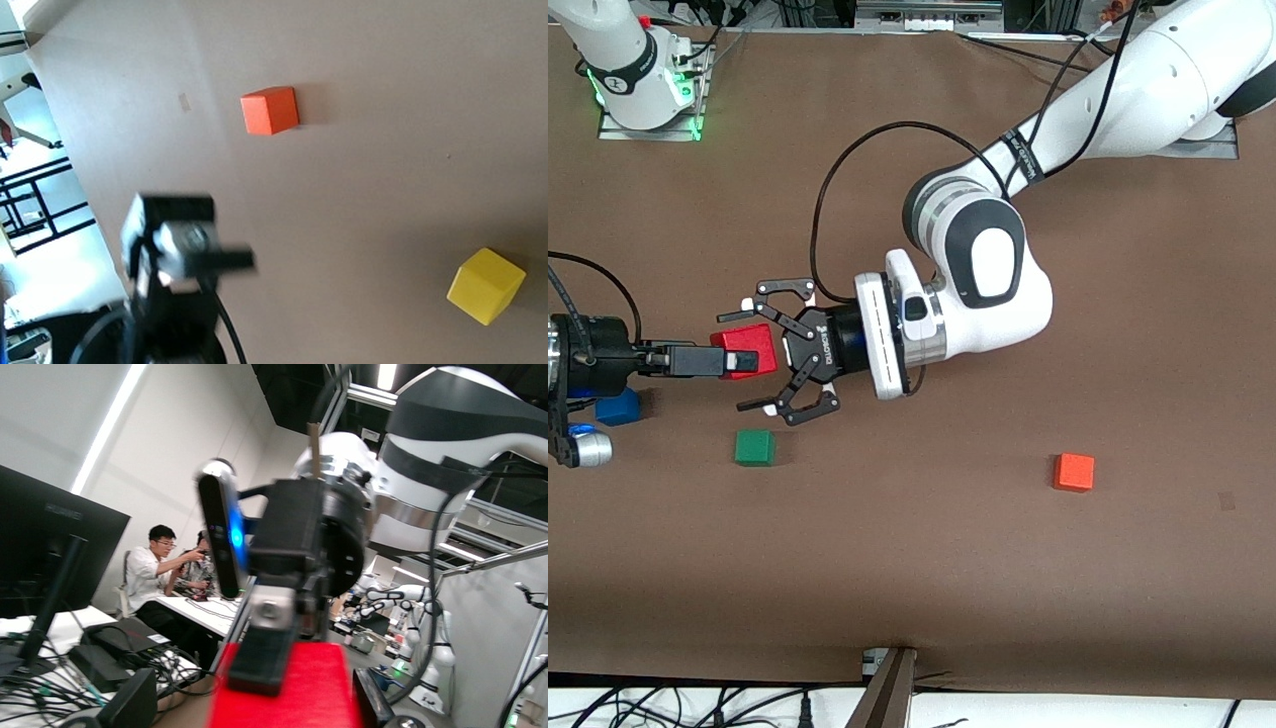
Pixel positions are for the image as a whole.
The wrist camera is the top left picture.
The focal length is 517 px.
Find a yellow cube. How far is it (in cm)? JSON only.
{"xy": [488, 285], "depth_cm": 50.1}
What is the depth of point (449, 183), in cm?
54.0
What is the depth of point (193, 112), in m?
0.85
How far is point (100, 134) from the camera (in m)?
1.19
